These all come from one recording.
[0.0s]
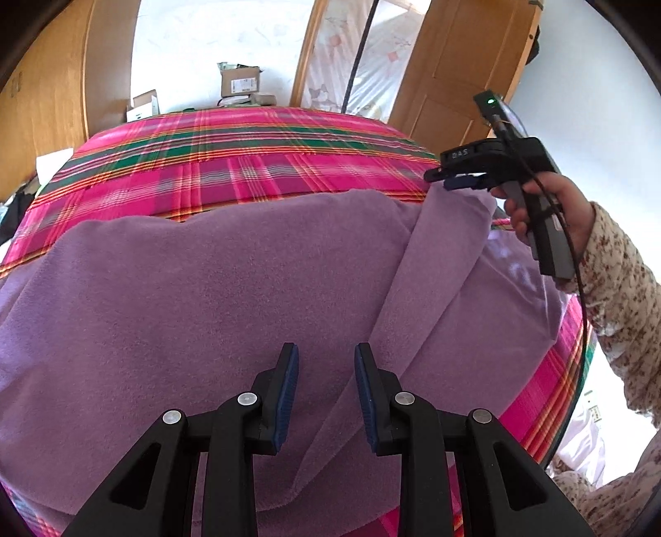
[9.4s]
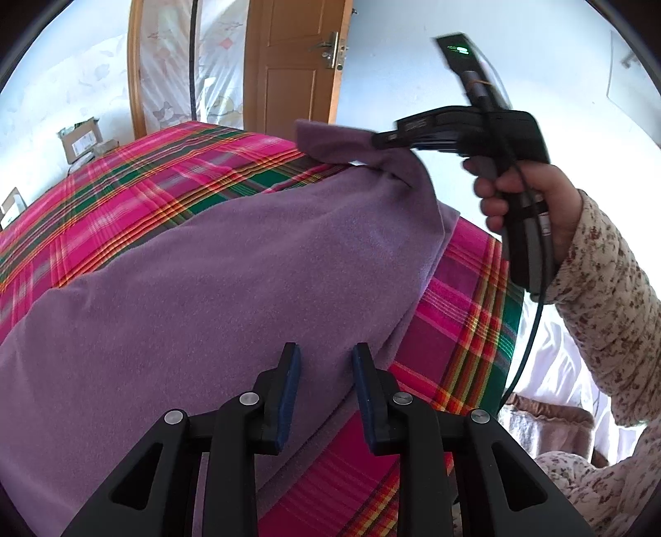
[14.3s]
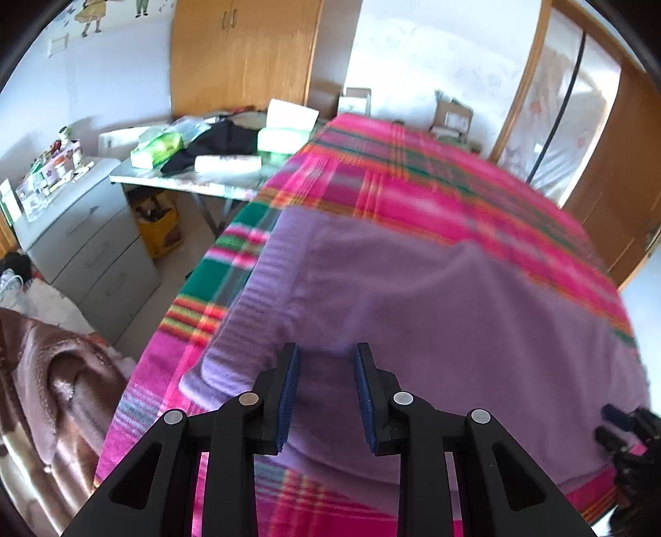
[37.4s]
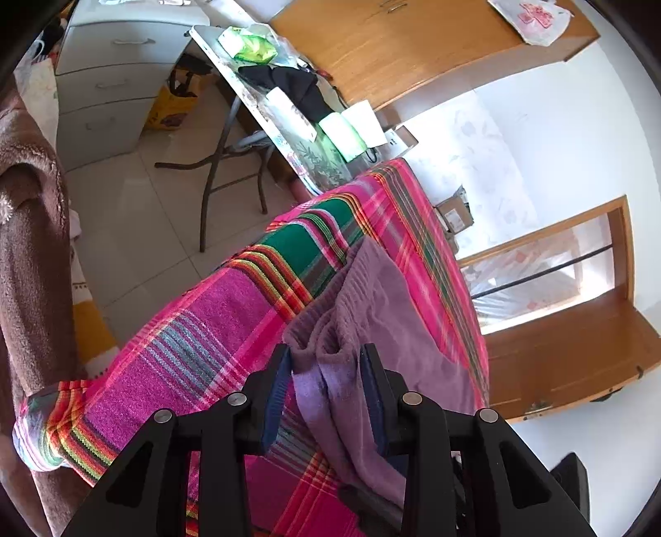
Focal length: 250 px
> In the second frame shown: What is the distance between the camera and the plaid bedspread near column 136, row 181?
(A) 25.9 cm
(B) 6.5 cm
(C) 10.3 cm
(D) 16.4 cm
(A) 25.9 cm
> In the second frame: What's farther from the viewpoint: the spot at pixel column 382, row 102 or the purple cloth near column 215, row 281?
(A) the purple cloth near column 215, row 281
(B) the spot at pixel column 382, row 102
(B) the spot at pixel column 382, row 102
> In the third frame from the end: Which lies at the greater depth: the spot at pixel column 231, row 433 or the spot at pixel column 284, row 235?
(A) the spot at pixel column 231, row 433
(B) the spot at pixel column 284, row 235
(B) the spot at pixel column 284, row 235
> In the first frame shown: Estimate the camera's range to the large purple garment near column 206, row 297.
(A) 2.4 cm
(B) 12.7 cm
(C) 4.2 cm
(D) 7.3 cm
(B) 12.7 cm
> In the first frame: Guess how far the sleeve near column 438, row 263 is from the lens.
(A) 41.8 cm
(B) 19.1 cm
(B) 19.1 cm
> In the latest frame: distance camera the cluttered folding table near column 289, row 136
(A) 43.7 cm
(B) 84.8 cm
(A) 43.7 cm
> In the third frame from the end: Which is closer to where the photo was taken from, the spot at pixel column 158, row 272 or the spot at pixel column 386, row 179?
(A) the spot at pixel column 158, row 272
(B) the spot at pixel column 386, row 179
(A) the spot at pixel column 158, row 272
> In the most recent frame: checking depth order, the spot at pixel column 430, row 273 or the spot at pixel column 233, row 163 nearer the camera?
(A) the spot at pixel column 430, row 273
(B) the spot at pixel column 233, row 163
(A) the spot at pixel column 430, row 273
